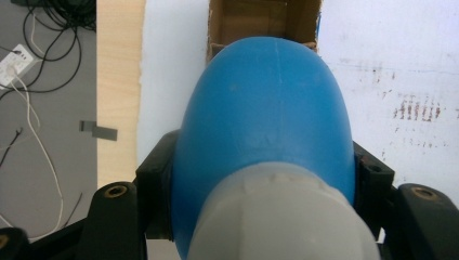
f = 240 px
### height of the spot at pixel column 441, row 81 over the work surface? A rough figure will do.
0 centimeters.

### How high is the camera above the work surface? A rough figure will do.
40 centimeters.

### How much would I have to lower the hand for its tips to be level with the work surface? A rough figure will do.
29 centimeters.

